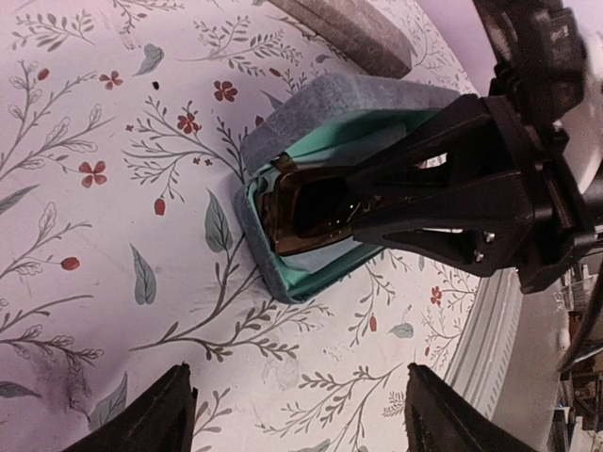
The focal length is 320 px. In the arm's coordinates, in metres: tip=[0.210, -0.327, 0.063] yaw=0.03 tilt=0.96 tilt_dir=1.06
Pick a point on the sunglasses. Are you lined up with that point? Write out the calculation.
Sunglasses: pixel (306, 213)
Going straight down, the gripper lands at: (226, 365)
Gap right in the picture ~ 0.031 m
Gap up in the picture ~ 0.076 m
Picture right, in the arm's axes = (cos(yaw), sin(yaw)) = (cos(0.03), sin(0.03)) = (1.000, 0.030)
Picture up, in the arm's axes = (-sin(yaw), cos(yaw)) = (-0.030, 1.000)
Move = gap right * picture right + gap up * picture up = 0.031 * (1.000, 0.030) + 0.076 * (-0.030, 1.000) = (0.029, 0.077) m
New position = tip + move = (0.210, -0.327) + (0.029, 0.077) = (0.239, -0.250) m
Distance to move = sqrt(0.029**2 + 0.077**2) = 0.082 m
Lined up (within 0.02 m)? 0.082 >= 0.02, so no
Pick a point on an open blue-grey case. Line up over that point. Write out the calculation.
Open blue-grey case: pixel (258, 240)
Going straight down, the gripper lands at: (226, 365)
Gap right in the picture ~ 0.010 m
Gap up in the picture ~ 0.061 m
Picture right, in the arm's axes = (cos(yaw), sin(yaw)) = (cos(0.03), sin(0.03)) = (1.000, 0.030)
Picture up, in the arm's axes = (-sin(yaw), cos(yaw)) = (-0.030, 1.000)
Move = gap right * picture right + gap up * picture up = 0.010 * (1.000, 0.030) + 0.061 * (-0.030, 1.000) = (0.008, 0.061) m
New position = tip + move = (0.210, -0.327) + (0.008, 0.061) = (0.218, -0.266) m
Distance to move = sqrt(0.008**2 + 0.061**2) = 0.062 m
Lined up to begin with (within 0.02 m)? 0.062 >= 0.02, so no
